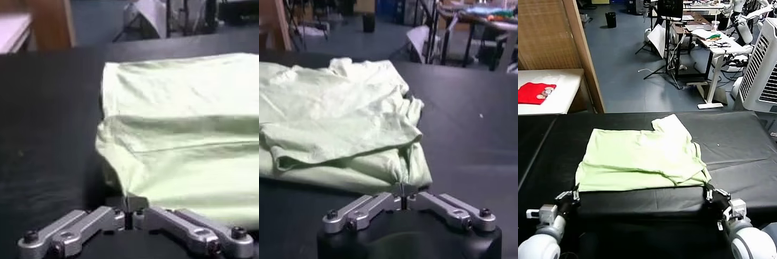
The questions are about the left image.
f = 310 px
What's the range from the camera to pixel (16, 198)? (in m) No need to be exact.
0.25m
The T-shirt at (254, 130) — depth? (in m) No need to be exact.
0.31m
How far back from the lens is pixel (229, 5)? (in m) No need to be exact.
3.80m
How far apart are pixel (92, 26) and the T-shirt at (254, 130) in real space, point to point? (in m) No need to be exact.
4.13m
